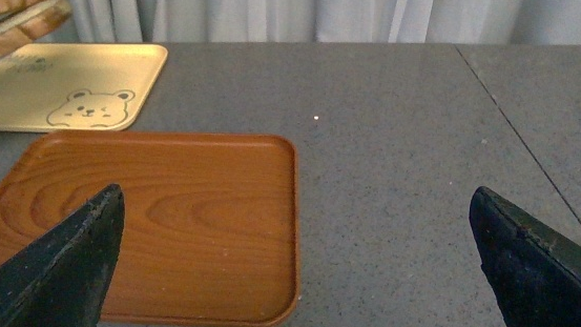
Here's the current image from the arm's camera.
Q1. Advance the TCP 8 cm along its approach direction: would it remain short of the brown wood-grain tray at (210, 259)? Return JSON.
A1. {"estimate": true}

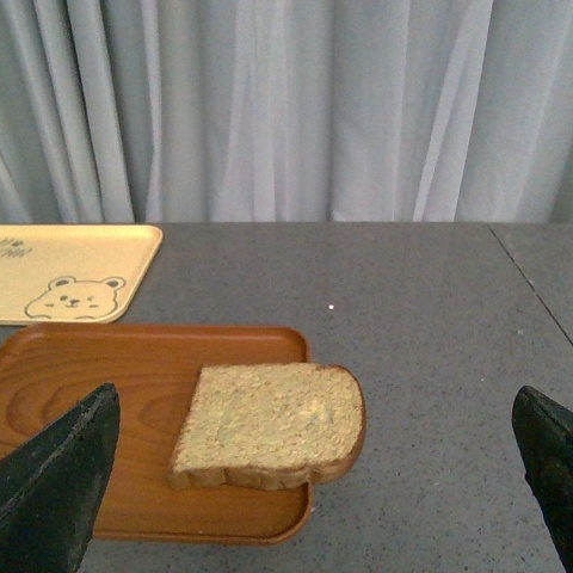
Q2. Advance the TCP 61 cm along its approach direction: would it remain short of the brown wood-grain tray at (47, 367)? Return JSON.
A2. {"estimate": false}

